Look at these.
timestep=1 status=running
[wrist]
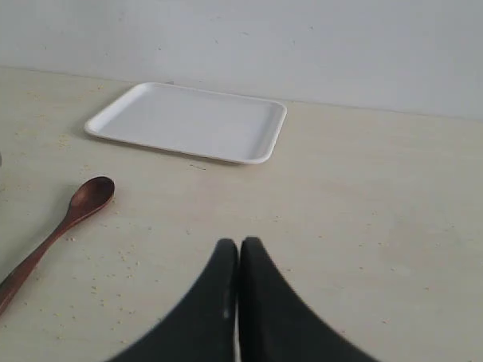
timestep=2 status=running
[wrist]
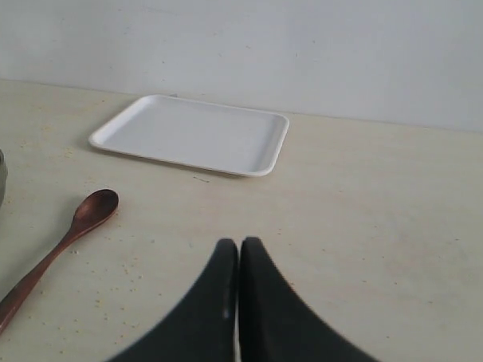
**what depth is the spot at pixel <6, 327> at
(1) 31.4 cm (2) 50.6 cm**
1

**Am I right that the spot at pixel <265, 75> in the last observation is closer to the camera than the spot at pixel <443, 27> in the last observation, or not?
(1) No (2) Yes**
1

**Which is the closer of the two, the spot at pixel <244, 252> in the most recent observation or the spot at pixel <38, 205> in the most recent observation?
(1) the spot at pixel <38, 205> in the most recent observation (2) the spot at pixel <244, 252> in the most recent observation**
2

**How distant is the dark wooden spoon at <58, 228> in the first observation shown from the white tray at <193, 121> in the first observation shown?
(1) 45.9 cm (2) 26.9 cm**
2

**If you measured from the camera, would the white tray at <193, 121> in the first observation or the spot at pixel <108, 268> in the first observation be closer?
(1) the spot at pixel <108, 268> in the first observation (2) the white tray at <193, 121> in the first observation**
1

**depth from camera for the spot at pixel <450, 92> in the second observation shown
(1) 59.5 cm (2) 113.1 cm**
1

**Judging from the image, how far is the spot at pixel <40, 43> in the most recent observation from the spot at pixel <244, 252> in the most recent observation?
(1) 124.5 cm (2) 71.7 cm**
2

